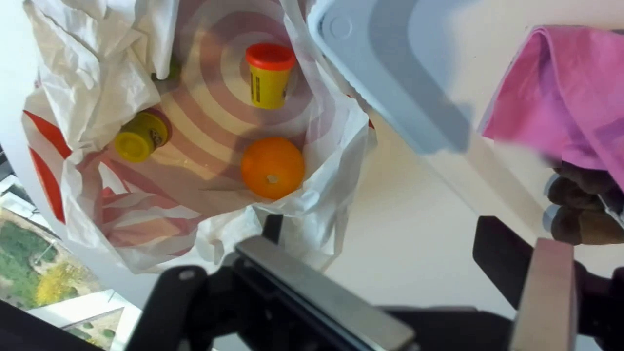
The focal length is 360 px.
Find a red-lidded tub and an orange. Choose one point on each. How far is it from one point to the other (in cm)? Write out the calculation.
Red-lidded tub: pixel (269, 85), depth ≈ 36.7 cm
Orange: pixel (272, 165), depth ≈ 41.2 cm
Difference in the image plane ≈ 8.1 cm
Depth difference = 41.2 − 36.7 = 4.5 cm
Total distance = √(difference in the image plane² + depth difference²) = √(8.1² + 4.5²) = 9.3 cm
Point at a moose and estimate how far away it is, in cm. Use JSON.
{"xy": [578, 226], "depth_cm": 27.4}
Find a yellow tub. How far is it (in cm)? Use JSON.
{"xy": [138, 138], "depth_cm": 38.9}
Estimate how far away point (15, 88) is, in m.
0.411
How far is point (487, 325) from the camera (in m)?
0.088
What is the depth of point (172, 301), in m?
0.090
